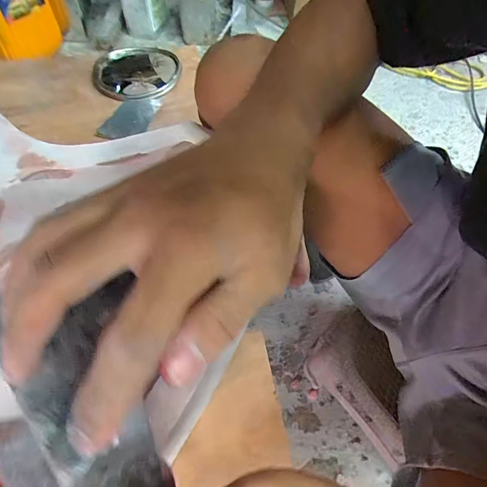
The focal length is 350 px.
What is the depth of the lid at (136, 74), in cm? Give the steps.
Opposite edges: (91, 75), (181, 72)
Physical size ≈ 16.5 cm
Size in pixels = √((181 - 91)² + (75 - 72)²) = 90 px
Depth = focal length · physical size / size in pixels = 350 · 16.5 / 90 = 64.2 cm
